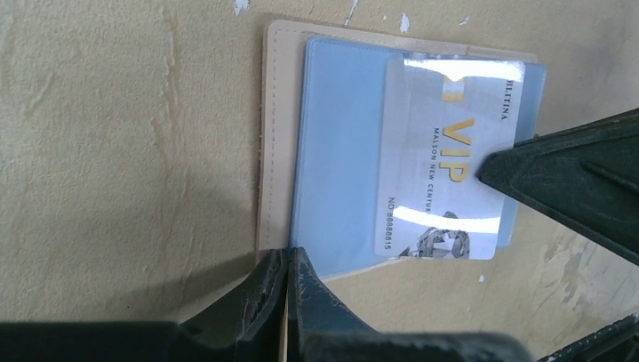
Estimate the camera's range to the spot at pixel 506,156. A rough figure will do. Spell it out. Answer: sixteen centimetres
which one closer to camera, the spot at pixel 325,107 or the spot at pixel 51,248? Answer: the spot at pixel 51,248
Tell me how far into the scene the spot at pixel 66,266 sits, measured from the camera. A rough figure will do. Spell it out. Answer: eleven centimetres
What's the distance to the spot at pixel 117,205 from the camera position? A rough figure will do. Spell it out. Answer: twelve centimetres
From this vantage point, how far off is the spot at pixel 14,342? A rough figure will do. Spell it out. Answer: three centimetres
